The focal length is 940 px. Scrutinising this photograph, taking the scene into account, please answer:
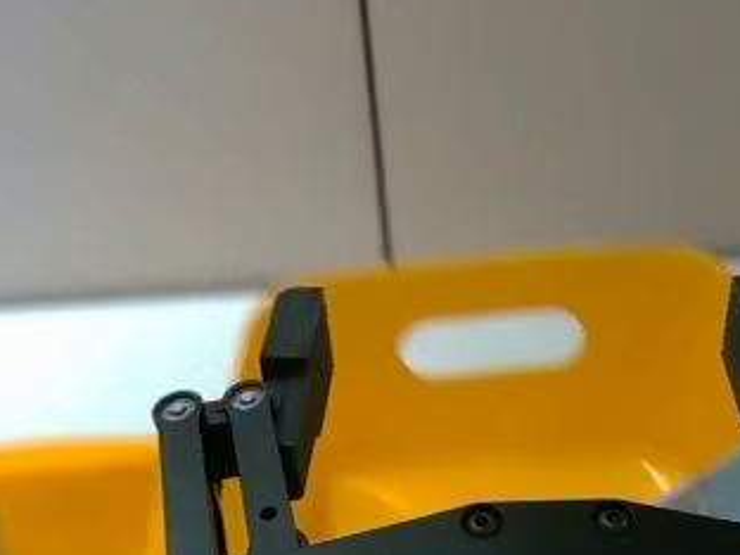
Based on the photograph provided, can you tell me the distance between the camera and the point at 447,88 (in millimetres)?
476

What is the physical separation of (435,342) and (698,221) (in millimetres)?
169

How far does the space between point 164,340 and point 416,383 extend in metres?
0.188

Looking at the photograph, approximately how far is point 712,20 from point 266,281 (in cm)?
28.9

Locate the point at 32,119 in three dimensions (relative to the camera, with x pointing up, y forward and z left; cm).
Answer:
(8.1, 49.2, 17.0)

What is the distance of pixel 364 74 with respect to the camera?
0.476 metres

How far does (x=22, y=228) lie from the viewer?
53.6 cm

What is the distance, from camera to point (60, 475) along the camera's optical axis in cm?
38.4

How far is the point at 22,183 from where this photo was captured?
20.32 inches

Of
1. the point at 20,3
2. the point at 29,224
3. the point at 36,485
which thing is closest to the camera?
the point at 36,485

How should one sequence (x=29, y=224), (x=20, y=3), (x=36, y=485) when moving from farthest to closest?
(x=29, y=224) > (x=20, y=3) > (x=36, y=485)

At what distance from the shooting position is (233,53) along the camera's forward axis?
1.535 feet

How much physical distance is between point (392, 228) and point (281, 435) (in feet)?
1.259

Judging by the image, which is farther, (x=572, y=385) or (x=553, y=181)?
(x=553, y=181)

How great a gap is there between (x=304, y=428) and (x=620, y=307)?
0.885 ft

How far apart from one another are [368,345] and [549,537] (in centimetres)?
28.1

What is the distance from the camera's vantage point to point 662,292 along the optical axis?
1.300 ft

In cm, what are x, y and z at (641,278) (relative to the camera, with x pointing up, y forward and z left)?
(-0.1, 39.5, -11.8)

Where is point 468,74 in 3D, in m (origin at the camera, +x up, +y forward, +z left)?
(0.104, 0.471, -0.051)

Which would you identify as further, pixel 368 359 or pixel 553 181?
pixel 553 181

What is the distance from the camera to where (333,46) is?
465 mm

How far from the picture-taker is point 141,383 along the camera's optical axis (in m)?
0.520

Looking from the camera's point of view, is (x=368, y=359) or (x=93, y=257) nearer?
(x=368, y=359)
